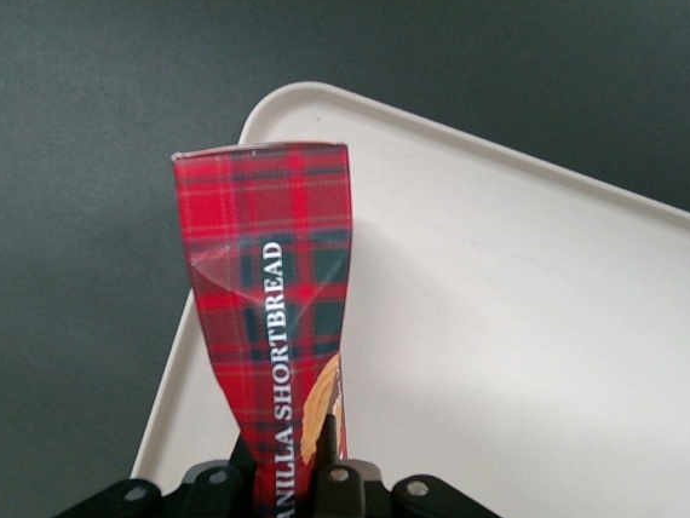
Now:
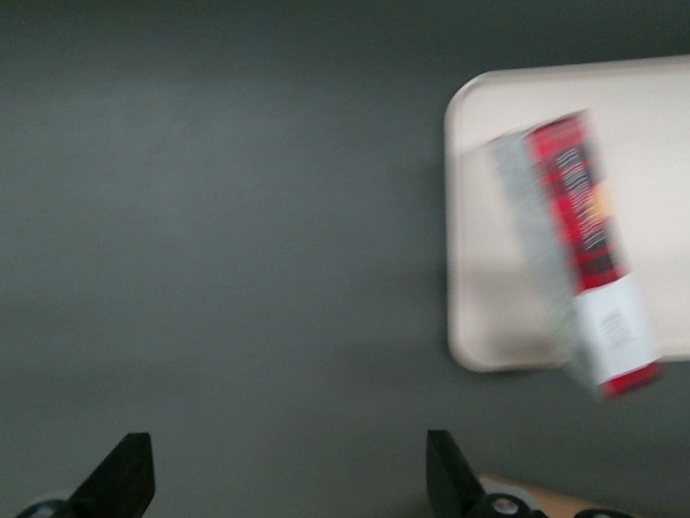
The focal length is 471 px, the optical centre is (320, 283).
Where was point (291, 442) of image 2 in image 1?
out of view
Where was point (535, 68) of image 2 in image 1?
[407, 117]
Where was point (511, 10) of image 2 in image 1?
[396, 17]
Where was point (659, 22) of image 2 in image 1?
[597, 128]
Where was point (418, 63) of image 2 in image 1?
[228, 33]
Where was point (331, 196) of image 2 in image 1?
[2, 185]
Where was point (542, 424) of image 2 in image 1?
out of view
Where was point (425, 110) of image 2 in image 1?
[214, 110]
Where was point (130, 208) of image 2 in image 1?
out of view
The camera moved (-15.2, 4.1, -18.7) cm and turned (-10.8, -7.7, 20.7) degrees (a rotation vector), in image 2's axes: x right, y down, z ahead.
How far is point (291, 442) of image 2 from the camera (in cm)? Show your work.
Match in image 1: out of view, so can't triangulate
Depth by eye ≈ 48.3 cm
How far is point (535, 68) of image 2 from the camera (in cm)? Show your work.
Match in image 1: (407, 117)
Lens distortion: small
Corrected for the turn = (407, 117) rotated by (10.8, 7.7, -20.7) degrees = (394, -32)
Shift in x = 394 − 535 = -141 px
Pixels from centre = 394 − 320 = 74 px
Depth = (focal length × move right − pixels from centre × move ahead) ÷ shift = (471 × (-15.2) − 74 × (-18.7)) ÷ (-141) = (-7159.2 − (-1383.8)) ÷ (-141) = -5775.4 ÷ (-141) = 41.0 cm
